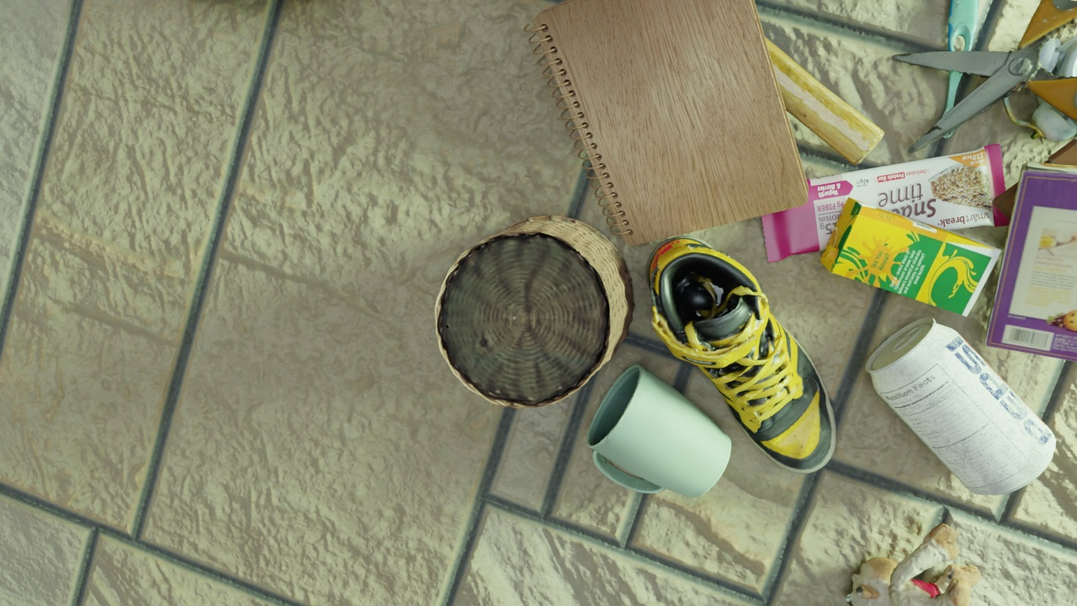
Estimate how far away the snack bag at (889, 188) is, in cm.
65.5
